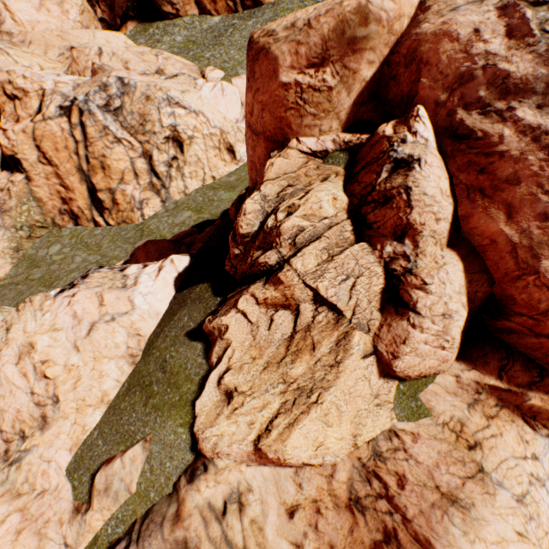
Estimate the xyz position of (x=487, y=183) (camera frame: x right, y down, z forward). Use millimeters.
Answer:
(4016, -1721, 5172)

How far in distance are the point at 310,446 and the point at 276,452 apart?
2.26ft

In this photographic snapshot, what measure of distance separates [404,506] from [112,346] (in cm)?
737

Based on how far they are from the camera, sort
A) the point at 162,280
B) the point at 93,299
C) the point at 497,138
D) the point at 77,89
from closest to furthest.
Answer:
the point at 497,138 → the point at 93,299 → the point at 162,280 → the point at 77,89

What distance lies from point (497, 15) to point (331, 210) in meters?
4.42

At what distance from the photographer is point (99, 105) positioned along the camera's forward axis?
1770 cm

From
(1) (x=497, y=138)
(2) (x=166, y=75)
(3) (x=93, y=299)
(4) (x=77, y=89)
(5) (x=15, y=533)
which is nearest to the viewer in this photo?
(1) (x=497, y=138)

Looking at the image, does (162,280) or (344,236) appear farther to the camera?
(162,280)

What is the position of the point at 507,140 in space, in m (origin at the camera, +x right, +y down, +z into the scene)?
(4.13, -2.38, 4.87)

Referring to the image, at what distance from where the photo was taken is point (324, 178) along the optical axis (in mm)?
6551

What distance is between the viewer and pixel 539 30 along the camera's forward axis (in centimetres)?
473

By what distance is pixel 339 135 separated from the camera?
680cm

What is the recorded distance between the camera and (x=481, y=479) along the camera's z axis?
4578 mm

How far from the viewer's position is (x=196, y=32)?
1679 inches

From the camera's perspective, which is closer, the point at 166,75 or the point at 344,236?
the point at 344,236

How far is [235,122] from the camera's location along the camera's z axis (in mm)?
25328

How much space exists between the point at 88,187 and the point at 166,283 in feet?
48.7

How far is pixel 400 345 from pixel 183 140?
19.7 meters

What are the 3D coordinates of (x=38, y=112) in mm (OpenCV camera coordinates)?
(-15618, -10686, 18141)

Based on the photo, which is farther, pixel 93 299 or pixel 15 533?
pixel 93 299

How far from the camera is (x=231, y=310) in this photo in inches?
245

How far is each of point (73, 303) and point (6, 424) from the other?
9.87ft

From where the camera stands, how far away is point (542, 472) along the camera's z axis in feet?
15.9
